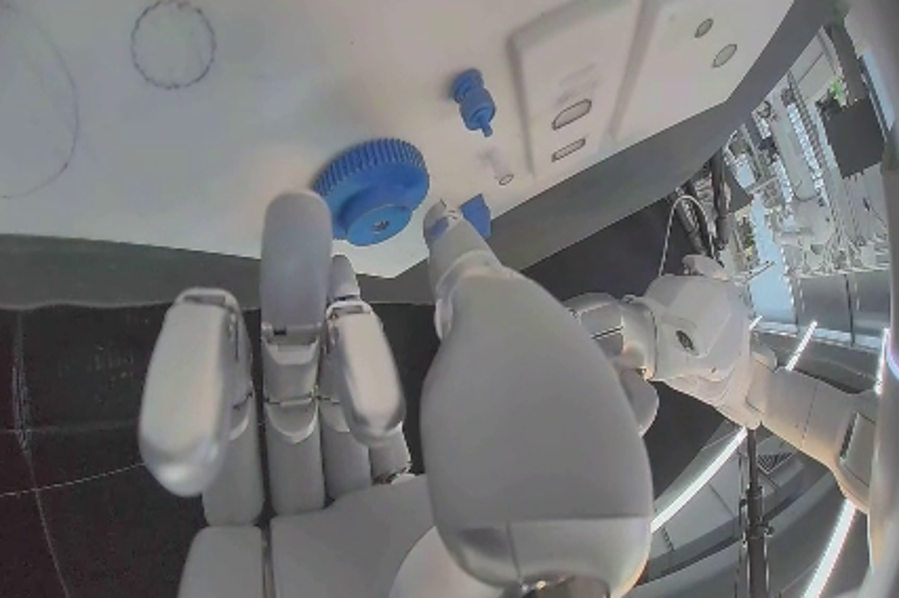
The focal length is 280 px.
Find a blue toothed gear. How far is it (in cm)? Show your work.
Pixel: (373, 188)
Edge pixels: (356, 145), (395, 234)
Span in pixels = sqrt((395 - 356)^2 + (234 - 145)^2) = 97 px
Physical span ≈ 4.6 cm
Depth = focal length * physical span / span in pixels = 280 * 4.6 / 97 = 13.3 cm
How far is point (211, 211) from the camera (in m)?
0.109
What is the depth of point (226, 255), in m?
0.146
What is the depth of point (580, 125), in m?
0.138
